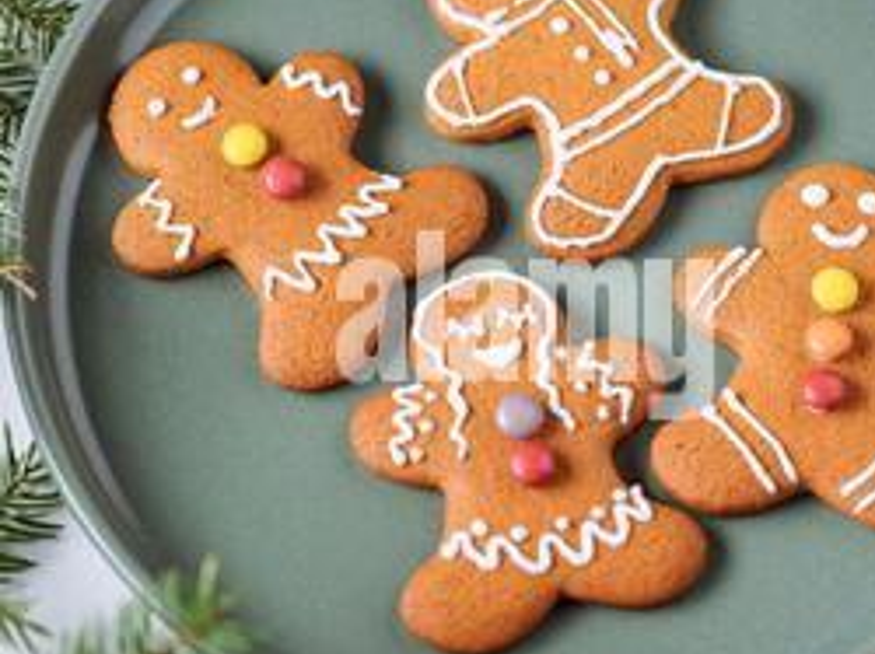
**What's the depth of the spot at [71, 124] in this frame (mm)? Roughly is fine. Leave out the unit.**
718

**How far away does the gingerbread man cookie at pixel [278, 197] sit from the point where this was shot (mm)? Roughly is fine. Leave out the unit.**
715

**How far is the spot at [124, 232] from where the picture was taken (mm)? Roughly is fine. Leave out the unit.**
711

**The spot at [124, 232] and the gingerbread man cookie at pixel [278, 197]: distance (mm)? Roughly is fine. Leave out the unit.**
37

